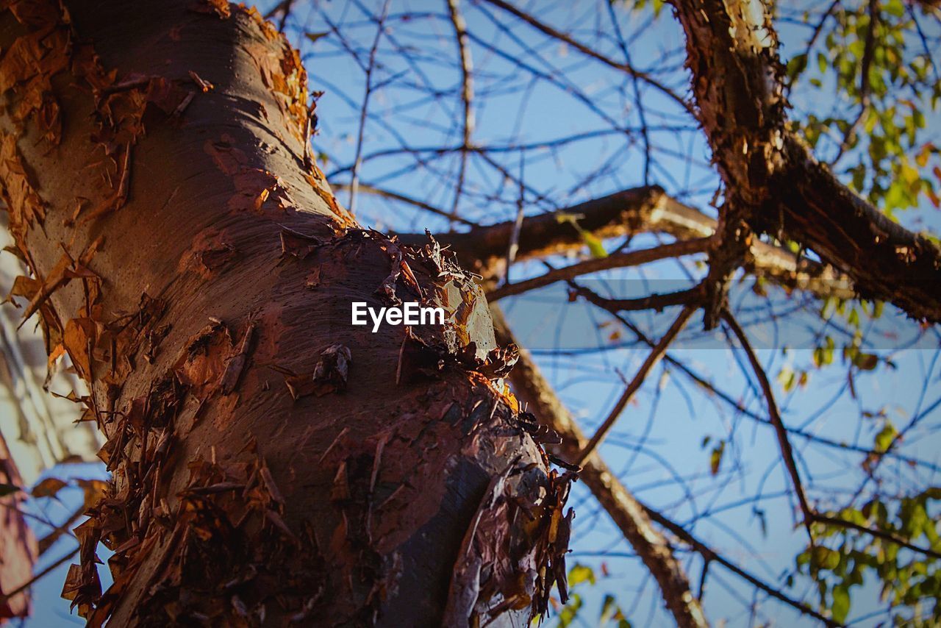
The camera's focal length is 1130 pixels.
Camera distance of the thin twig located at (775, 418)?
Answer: Roughly 136.1 cm from the viewpoint.
